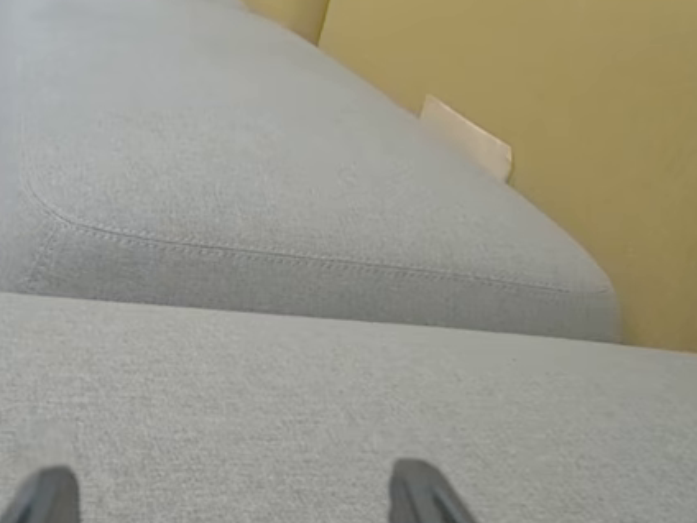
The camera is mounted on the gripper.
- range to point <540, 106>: 1.019 m
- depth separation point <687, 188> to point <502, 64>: 0.300 m
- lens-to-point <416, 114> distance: 1.271 m
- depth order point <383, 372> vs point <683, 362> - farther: point <683, 362>
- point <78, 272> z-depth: 0.554 m
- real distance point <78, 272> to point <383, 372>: 0.272 m
